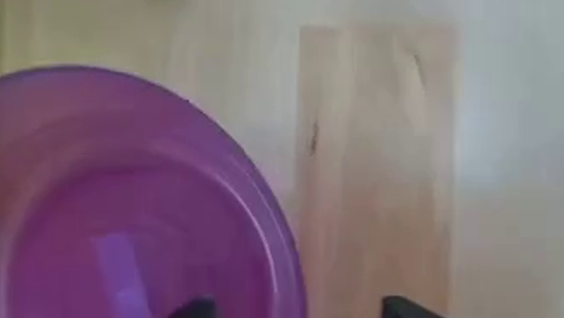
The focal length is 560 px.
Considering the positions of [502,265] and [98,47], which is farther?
[98,47]

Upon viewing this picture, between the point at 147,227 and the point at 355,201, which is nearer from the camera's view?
the point at 147,227

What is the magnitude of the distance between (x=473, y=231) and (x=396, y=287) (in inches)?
1.02

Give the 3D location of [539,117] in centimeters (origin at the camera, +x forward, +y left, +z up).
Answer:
(15.4, -6.8, 1.0)

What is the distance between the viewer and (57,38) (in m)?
0.18

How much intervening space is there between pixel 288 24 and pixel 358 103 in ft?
0.10

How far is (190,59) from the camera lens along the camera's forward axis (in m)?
0.17

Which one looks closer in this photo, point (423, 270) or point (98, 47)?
point (423, 270)

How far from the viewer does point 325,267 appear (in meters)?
0.16

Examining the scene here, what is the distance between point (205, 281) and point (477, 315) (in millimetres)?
74

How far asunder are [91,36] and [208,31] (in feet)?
0.12

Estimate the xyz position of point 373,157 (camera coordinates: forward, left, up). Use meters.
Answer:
(0.159, -0.025, 0.000)

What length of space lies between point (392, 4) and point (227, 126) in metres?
0.06

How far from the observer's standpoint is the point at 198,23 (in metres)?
0.17

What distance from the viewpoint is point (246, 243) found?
14.1 centimetres

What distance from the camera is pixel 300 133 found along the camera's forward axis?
0.16m

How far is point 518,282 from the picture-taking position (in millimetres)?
150

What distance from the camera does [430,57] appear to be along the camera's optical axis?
6.29 inches

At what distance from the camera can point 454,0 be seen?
0.16 m

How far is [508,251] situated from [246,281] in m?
0.07

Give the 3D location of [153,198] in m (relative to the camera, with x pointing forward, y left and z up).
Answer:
(0.139, 0.033, -0.010)
